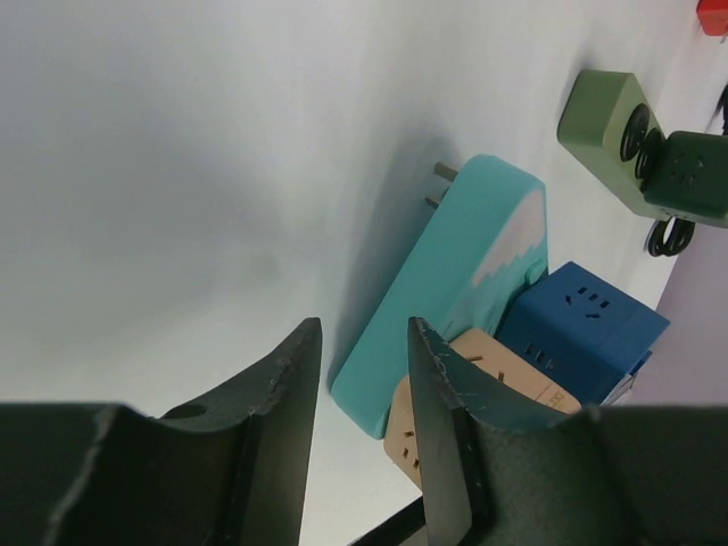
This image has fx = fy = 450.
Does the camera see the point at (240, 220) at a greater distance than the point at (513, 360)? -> no
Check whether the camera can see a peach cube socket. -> yes
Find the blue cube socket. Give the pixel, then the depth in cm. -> (585, 324), 21.4 cm
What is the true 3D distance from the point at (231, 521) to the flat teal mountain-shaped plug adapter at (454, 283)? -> 13.7 cm
